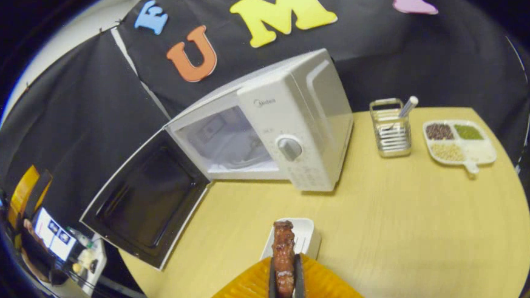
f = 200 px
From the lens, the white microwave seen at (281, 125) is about 28.4 cm away.
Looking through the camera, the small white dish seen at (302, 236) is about 26.1 cm away.
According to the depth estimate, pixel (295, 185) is 35.3 cm from the camera.
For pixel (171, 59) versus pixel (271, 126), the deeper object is pixel (171, 59).
